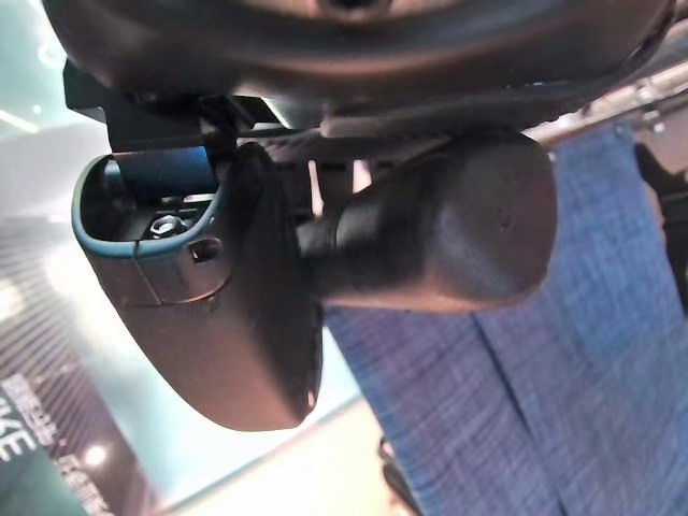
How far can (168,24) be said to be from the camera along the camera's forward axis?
1.55 inches

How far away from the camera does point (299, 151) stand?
9.2cm

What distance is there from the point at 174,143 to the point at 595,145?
0.46 meters

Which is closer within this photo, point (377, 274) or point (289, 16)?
point (289, 16)

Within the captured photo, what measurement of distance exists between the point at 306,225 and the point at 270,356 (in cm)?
5.0

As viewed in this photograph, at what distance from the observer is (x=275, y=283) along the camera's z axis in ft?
0.24

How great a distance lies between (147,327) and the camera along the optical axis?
6.4 centimetres

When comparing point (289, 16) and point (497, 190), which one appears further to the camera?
point (497, 190)

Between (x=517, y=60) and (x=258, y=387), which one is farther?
(x=258, y=387)

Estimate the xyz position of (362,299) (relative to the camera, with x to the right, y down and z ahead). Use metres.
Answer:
(0.005, 0.009, 0.091)

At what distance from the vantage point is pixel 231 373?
0.241ft

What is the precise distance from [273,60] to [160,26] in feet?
0.05

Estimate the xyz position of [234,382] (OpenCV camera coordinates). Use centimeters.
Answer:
(-2.6, 2.7, 7.6)

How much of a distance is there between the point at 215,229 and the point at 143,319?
0.03 metres

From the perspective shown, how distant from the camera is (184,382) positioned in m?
0.07

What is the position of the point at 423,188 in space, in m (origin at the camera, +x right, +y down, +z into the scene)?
(0.017, -0.017, 0.068)

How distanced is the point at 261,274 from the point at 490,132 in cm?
5.7

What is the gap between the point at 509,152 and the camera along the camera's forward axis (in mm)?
71

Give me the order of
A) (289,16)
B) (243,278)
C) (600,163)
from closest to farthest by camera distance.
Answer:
1. (289,16)
2. (243,278)
3. (600,163)

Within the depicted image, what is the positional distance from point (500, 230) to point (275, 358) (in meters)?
0.06

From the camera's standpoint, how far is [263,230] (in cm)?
6.8

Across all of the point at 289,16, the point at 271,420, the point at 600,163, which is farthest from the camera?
the point at 600,163

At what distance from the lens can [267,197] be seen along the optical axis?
0.07 metres
